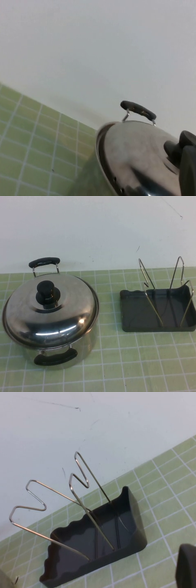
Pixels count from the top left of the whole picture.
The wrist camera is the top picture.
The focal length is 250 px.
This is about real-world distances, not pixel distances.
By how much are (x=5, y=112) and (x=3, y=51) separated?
0.139 meters

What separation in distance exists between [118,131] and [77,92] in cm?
25.5

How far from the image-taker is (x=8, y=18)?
1.723 feet

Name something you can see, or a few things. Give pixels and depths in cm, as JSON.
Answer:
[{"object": "lid", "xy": [134, 151], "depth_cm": 31.8}]

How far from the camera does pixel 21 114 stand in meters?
0.545

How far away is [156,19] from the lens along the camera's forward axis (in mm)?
507

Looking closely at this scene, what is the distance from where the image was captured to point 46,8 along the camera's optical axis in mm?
510

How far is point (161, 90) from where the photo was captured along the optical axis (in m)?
0.584

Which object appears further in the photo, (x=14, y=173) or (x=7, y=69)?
(x=7, y=69)

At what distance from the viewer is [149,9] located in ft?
1.635

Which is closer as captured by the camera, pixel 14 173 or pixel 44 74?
pixel 14 173

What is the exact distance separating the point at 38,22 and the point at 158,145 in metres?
0.355

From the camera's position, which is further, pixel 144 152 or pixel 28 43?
pixel 28 43

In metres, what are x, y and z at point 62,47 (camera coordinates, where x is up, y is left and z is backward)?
(0.112, 0.077, -0.546)

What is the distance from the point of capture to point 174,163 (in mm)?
323

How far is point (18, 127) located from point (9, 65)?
0.517 ft

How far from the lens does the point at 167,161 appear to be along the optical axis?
319mm

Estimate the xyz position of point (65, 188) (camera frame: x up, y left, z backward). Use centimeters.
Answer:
(-15.9, 5.7, -43.4)
